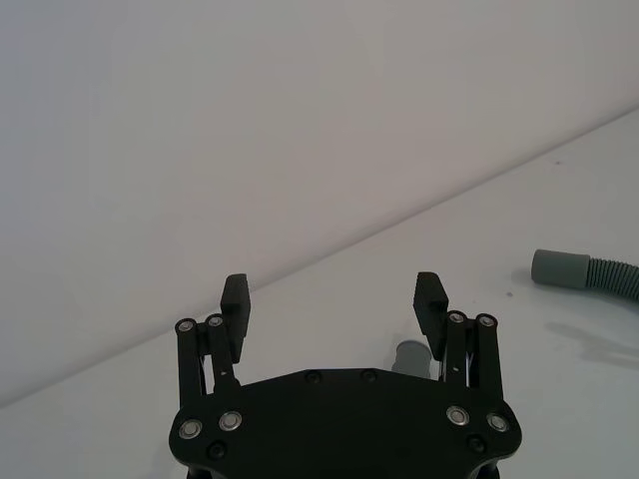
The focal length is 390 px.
Input: Depth reading at pixel 40,430?
A) 26.2 cm
B) 46.5 cm
C) 82.7 cm
Output: A)
Input: Which of pixel 413,353 and pixel 69,311 is at the front, depth-wise?
A) pixel 69,311
B) pixel 413,353
Output: B)
Input: how far is pixel 260,392 from pixel 40,430 in real life
A) 2.4 cm
B) 11.5 cm
C) 5.3 cm
D) 25.0 cm
Output: D)
